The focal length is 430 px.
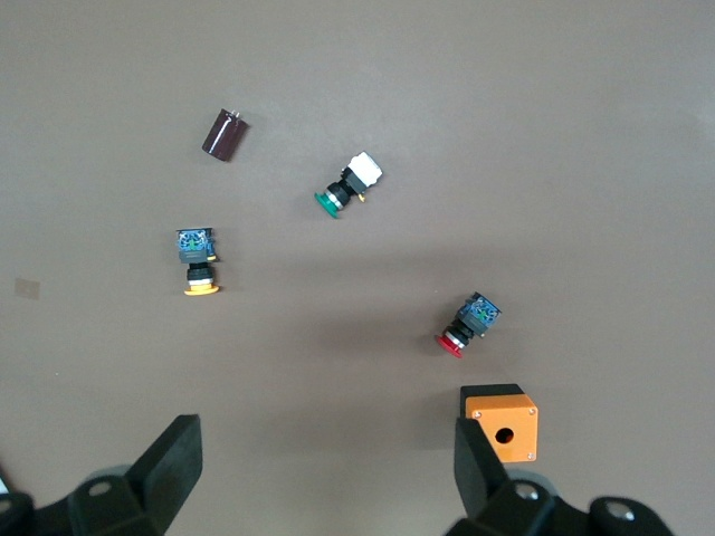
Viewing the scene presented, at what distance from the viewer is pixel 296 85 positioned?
0.491 metres

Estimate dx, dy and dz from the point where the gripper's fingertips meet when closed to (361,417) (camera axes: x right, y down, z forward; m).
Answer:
(0.012, 0.136, 0.409)

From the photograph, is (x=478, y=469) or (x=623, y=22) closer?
(x=478, y=469)

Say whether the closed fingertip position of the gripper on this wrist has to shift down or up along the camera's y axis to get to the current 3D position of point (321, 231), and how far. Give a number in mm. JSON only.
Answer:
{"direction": "up", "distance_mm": 106}

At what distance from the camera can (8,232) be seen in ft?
1.714

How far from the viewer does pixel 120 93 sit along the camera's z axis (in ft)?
1.613

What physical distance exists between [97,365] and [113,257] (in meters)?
0.147

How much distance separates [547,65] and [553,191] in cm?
14.3

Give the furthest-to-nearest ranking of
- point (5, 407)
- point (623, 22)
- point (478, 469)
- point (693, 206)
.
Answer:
point (5, 407) > point (693, 206) > point (623, 22) > point (478, 469)

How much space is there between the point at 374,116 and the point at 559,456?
1.668 ft

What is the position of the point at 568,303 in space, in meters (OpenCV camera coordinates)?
(0.262, 0.042, 0.543)

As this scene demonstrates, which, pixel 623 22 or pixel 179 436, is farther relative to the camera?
pixel 623 22

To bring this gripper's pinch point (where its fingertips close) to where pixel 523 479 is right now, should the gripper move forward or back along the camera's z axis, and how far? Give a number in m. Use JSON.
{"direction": "back", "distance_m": 0.054}

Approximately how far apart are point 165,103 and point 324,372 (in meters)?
0.376

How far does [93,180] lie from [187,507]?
1.492 ft

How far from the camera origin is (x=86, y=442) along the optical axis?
57.9 cm

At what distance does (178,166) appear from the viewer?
509 millimetres

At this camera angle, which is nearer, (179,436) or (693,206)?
(179,436)

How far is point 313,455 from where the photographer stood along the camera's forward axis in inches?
22.97

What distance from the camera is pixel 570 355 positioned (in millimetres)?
557

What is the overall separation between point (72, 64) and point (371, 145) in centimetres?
35.2

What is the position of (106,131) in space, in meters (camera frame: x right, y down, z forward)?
(-0.296, -0.162, 0.500)

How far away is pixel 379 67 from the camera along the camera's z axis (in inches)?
19.20

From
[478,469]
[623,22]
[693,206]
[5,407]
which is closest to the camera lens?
[478,469]

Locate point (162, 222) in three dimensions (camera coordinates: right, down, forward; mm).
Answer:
(-239, -57, 521)

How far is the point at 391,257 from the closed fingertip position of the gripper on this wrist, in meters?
0.378

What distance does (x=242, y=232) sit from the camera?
524mm
